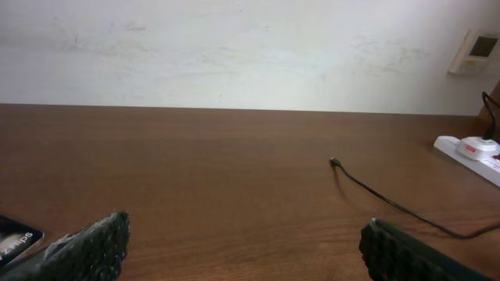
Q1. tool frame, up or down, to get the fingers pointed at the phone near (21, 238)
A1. down

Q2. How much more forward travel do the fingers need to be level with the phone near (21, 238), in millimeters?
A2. 116 mm

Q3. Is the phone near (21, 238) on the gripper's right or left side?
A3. left

